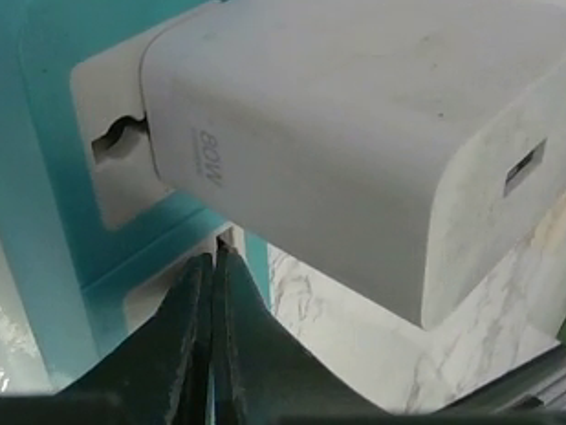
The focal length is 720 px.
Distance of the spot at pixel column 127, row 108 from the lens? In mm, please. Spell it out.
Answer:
one hundred eighteen millimetres
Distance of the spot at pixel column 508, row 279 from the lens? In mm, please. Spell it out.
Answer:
four hundred fifty-one millimetres
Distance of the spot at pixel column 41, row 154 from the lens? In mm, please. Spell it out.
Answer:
one hundred nine millimetres
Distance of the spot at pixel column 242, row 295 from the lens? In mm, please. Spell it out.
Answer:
one hundred seventeen millimetres
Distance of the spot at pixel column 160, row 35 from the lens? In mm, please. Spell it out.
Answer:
one hundred sixteen millimetres
